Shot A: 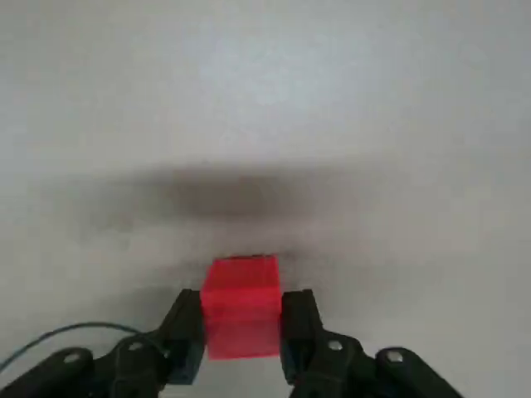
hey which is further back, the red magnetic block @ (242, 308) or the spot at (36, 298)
spot at (36, 298)
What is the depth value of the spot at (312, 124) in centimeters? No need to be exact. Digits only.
17
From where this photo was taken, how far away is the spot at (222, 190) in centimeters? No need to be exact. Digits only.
18
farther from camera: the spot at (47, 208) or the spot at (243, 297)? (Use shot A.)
spot at (47, 208)
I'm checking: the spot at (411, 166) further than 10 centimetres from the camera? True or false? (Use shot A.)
true
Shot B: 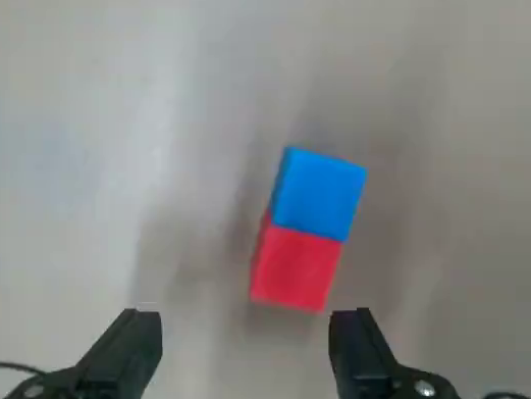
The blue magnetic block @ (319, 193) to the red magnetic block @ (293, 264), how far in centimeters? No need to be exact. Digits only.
3
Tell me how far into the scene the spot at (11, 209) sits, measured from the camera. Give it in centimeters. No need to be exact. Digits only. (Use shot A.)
17
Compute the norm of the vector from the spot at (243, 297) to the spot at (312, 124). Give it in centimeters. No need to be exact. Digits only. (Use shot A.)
10
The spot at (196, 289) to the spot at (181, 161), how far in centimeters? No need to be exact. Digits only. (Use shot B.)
7
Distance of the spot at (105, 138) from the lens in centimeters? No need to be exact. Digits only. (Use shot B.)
20
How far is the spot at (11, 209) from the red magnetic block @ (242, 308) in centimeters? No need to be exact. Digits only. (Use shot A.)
14
